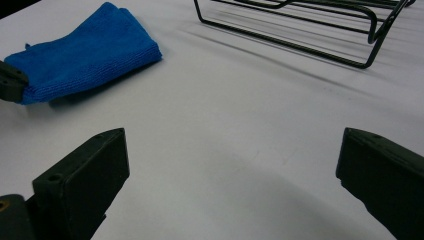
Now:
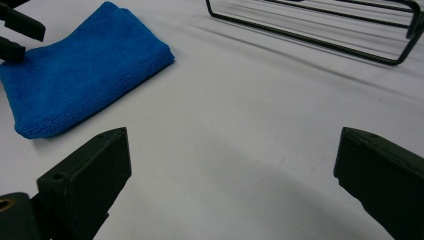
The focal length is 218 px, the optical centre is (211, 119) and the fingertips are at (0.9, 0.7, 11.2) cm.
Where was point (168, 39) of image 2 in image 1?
[159, 41]
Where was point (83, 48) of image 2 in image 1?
[82, 44]
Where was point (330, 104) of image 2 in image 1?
[305, 103]
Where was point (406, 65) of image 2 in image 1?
[374, 68]
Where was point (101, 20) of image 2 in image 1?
[101, 19]
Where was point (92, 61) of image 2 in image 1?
[88, 55]
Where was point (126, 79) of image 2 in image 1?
[113, 68]
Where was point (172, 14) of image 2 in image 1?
[165, 19]
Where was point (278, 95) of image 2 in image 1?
[258, 95]
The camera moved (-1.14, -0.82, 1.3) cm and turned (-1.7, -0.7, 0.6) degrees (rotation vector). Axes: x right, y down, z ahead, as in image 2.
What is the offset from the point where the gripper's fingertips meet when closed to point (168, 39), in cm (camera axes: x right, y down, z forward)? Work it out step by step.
In image 1: (159, 41)
Lens distortion: small
Corrected for the turn = (159, 41) rotated by (1.7, 0.7, -0.6) degrees = (160, 34)
Shift in x = 160 − 168 = -8 px, too small to triangulate
Depth ≈ 25.7 cm
Right of the camera = (x − centre x) × depth ÷ focal length = (168 − 211) × 25.7 ÷ 218 = -5.1 cm
Down from the camera = (y − centre y) × depth ÷ focal length = (39 − 119) × 25.7 ÷ 218 = -9.4 cm
Offset = (right, down, depth) − fingertips = (-5.1, -9.4, 25.7) − (0.9, 0.7, 11.2) = (-6.0, -10.1, 14.5) cm
Between the fingers? no
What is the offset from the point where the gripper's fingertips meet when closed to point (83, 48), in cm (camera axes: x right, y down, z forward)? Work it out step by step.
In image 1: (82, 44)
Lens distortion: small
Corrected for the turn = (82, 44) rotated by (1.7, 0.7, -0.6) degrees = (83, 39)
Shift in y = 39 − 48 = -9 px, too small to triangulate
Depth ≈ 26.1 cm
Right of the camera ≈ -15.5 cm
Down from the camera ≈ -8.6 cm
Offset = (right, down, depth) − fingertips = (-15.5, -8.6, 26.1) − (0.9, 0.7, 11.2) = (-16.4, -9.3, 14.9) cm
Between the fingers? no
